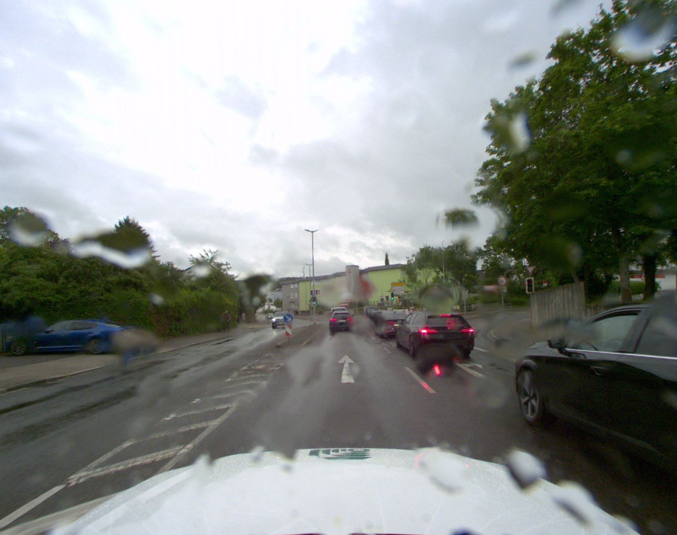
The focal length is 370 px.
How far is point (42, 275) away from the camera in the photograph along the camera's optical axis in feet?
57.1

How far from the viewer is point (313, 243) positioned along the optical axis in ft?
135

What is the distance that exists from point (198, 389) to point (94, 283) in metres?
13.3

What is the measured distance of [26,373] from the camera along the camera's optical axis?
405 inches

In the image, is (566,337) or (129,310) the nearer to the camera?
(566,337)

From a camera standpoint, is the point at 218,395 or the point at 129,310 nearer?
the point at 218,395

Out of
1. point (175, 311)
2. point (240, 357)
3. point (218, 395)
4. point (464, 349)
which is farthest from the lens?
point (175, 311)

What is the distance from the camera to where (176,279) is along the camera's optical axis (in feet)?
125

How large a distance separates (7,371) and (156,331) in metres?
10.4

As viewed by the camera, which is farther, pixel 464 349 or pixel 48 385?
pixel 464 349

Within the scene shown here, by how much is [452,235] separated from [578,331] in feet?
222

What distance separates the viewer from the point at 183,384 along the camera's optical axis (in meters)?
7.81

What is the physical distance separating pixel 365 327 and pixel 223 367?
20.5 m

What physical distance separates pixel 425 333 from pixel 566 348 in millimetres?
7158

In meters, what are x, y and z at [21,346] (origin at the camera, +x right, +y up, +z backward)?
(-12.50, -3.08, -14.25)

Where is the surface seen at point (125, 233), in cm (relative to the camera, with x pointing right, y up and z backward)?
(-3975, 601, -6981)

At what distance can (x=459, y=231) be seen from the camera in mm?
68406

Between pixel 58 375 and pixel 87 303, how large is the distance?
8.11 meters

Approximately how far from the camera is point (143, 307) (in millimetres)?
18746

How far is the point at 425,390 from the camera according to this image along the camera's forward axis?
35.5ft

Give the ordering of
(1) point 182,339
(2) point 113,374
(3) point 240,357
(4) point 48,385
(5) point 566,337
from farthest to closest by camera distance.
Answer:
(1) point 182,339 → (3) point 240,357 → (2) point 113,374 → (4) point 48,385 → (5) point 566,337

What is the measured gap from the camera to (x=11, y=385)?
8384 millimetres

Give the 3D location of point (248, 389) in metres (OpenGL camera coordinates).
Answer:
(-1.74, -2.32, -6.91)
